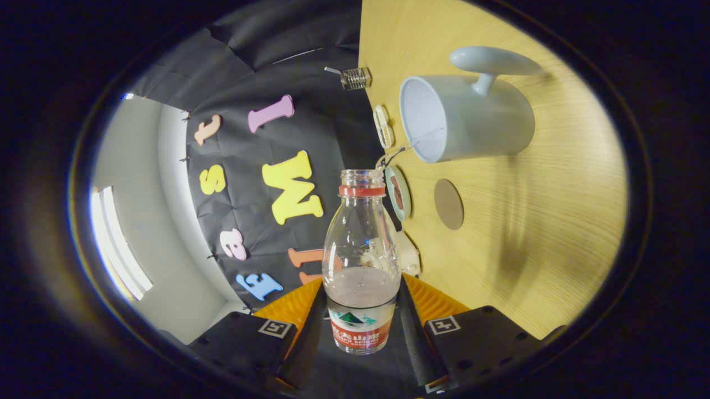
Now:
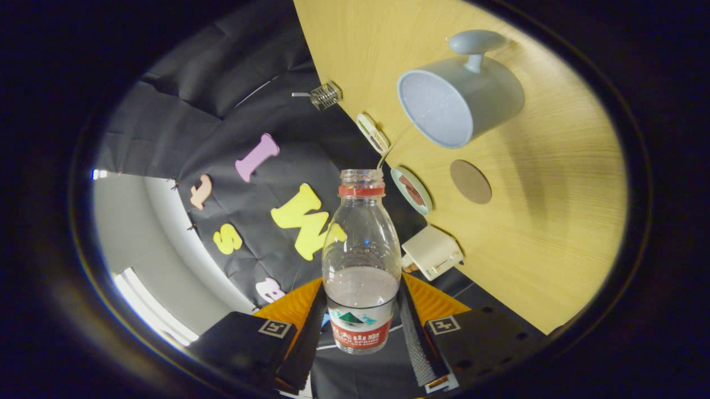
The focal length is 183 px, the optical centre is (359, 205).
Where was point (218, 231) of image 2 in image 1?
[207, 169]
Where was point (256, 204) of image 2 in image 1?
[252, 155]
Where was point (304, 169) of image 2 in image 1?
[308, 137]
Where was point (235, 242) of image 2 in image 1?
[218, 185]
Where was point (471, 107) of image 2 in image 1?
[454, 129]
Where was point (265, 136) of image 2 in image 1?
[286, 97]
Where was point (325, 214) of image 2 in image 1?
[311, 185]
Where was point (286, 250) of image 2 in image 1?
[262, 207]
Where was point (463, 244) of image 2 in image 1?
[423, 260]
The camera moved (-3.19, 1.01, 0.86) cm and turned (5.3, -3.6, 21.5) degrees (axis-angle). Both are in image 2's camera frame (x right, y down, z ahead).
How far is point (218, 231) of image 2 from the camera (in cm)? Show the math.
Match in image 1: (207, 169)
Lens distortion: too large to triangulate
Depth by eye ≈ 99.2 cm
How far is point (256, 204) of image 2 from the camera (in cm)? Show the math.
Match in image 1: (252, 155)
Lens distortion: too large to triangulate
Depth by eye ≈ 91.9 cm
